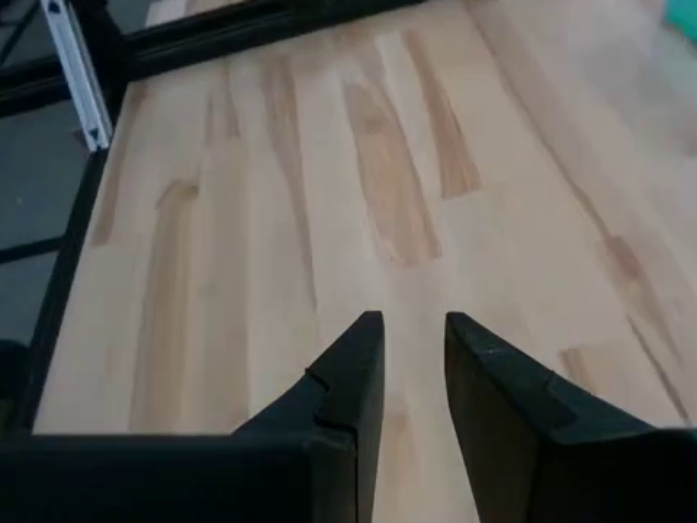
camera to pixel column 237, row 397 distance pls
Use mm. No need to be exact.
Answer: 283 millimetres, roughly.
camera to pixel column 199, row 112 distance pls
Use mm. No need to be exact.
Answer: 468 millimetres, roughly.
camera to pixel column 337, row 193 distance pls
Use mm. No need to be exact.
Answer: 361 millimetres, roughly.
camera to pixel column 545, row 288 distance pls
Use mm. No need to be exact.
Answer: 275 millimetres, roughly.
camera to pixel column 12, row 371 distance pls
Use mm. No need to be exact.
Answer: 330 millimetres, roughly.
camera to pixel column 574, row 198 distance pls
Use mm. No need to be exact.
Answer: 307 millimetres, roughly.
